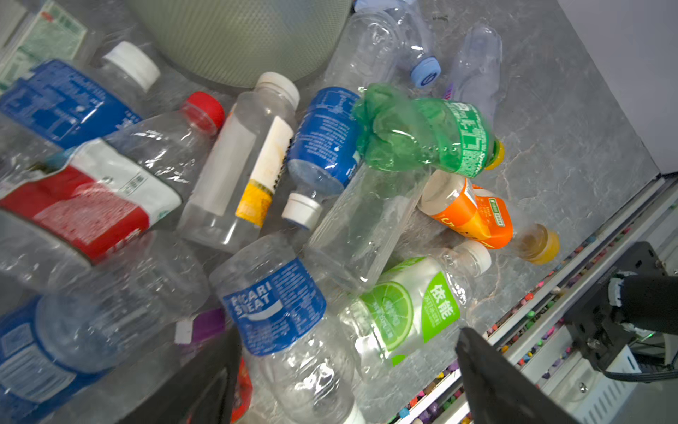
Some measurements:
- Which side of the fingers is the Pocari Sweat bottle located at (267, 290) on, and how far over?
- left 5.1 cm
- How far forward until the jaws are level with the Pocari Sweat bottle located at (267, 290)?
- ~6.4 cm
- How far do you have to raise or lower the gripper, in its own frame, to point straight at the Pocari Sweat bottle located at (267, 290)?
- down 3.4 cm
